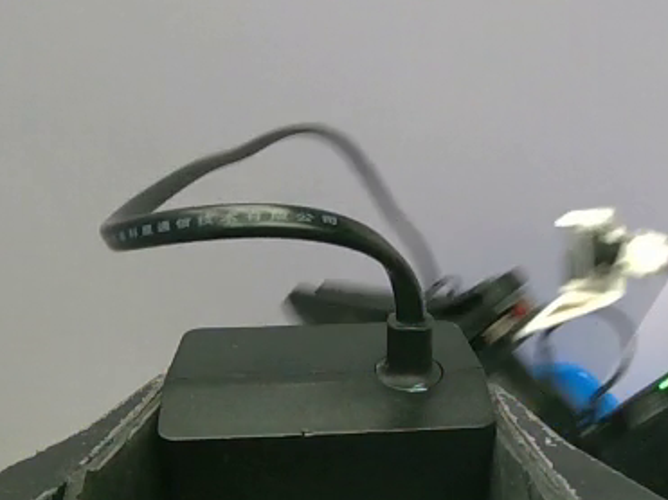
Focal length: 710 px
Relative to the camera, pixel 627,169 sits at a depth of 0.842m.
In this image, the depth of pixel 168,317 is roughly 0.725m.
Straight-line distance, pixel 168,317 to pixel 627,169: 0.560m.
In the comparison between pixel 512,200 and pixel 220,491, the closer to the camera is pixel 220,491.
